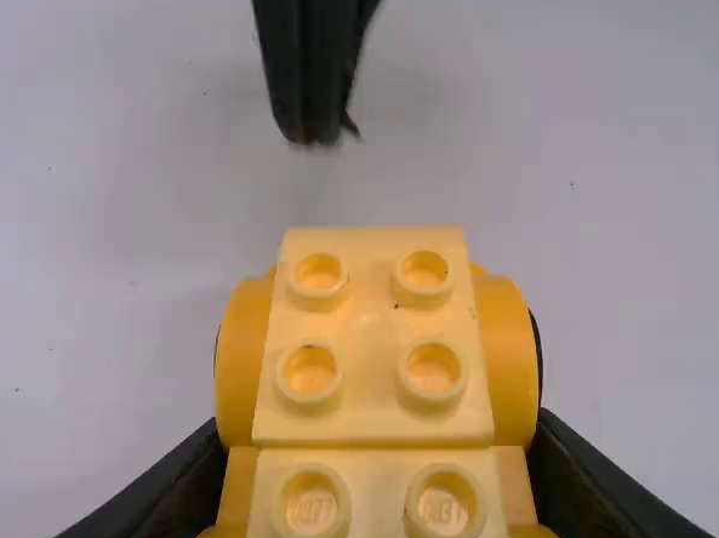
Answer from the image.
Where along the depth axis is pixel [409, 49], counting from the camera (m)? 0.203
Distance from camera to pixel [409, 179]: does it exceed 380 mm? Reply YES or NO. NO
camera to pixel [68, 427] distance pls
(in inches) 4.2
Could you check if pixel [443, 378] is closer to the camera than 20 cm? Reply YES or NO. YES
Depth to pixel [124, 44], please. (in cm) 21.3
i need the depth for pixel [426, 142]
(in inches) 6.4
